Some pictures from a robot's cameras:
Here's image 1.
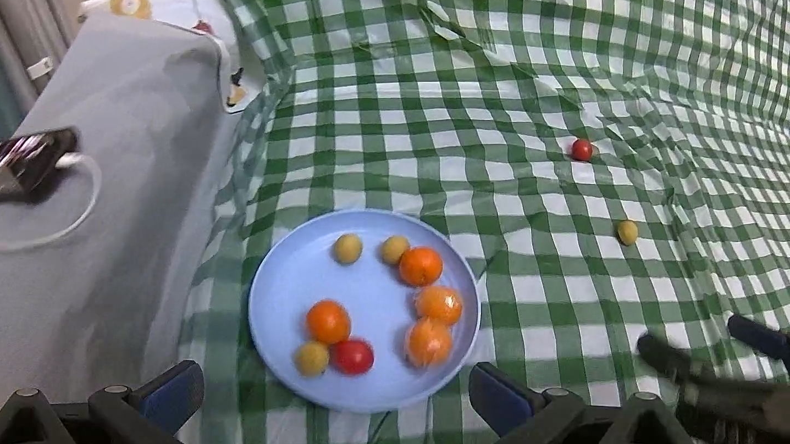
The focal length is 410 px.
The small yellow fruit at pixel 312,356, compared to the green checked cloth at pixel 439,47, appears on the left side in the image.
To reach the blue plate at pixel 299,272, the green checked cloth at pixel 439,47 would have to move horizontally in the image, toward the left.
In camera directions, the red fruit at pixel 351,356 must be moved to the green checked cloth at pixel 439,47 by 14 cm right, 40 cm up and 23 cm forward.
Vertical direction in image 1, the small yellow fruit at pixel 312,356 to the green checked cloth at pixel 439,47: up.
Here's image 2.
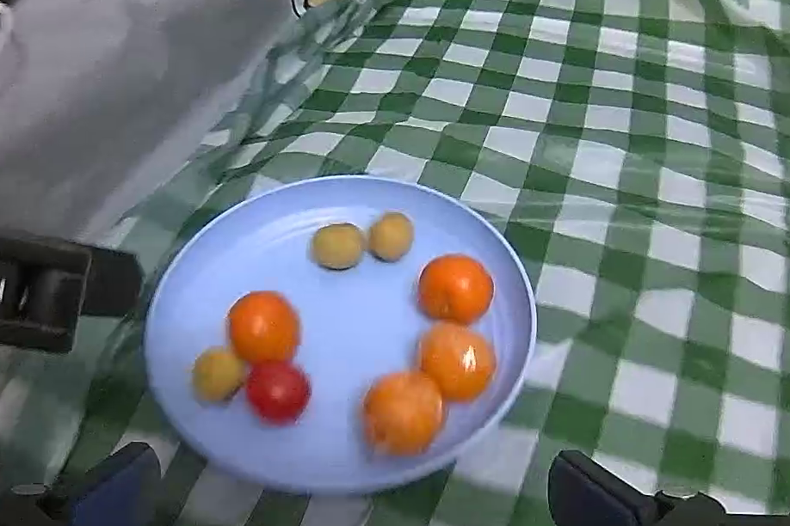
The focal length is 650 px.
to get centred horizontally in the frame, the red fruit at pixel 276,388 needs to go right.
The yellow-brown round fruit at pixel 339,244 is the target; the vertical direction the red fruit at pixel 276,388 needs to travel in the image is up.
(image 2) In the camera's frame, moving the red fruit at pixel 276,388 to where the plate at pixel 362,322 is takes 4 cm right, 3 cm up and 4 cm forward.
